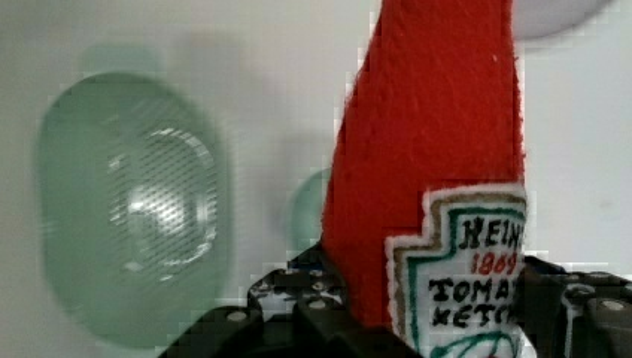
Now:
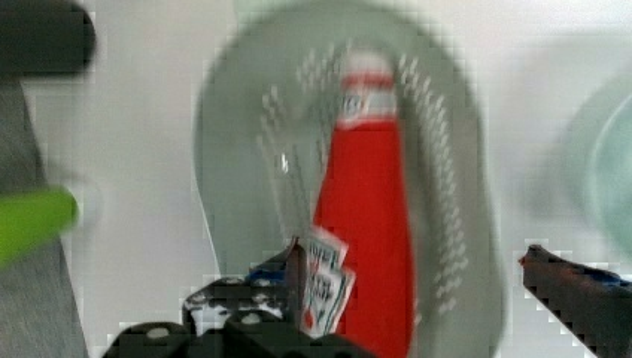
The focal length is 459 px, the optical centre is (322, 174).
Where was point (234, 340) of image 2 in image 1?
on the gripper
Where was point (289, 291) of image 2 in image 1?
on the gripper
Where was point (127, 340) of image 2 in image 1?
on the gripper
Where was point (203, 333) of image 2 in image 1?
on the gripper
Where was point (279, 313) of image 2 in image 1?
on the gripper
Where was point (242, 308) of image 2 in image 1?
on the gripper
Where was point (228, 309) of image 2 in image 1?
on the gripper
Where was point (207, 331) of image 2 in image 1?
on the gripper
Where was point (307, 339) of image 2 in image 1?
on the gripper
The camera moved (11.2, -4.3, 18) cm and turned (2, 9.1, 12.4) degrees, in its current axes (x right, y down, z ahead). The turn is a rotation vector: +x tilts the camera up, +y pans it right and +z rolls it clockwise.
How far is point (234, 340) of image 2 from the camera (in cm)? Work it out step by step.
Match in image 1: it moves with the camera, so can't triangulate
Depth by eye ≈ 9.6 cm
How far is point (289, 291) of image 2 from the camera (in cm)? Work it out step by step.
Match in image 1: it moves with the camera, so can't triangulate
Depth by eye ≈ 11.9 cm
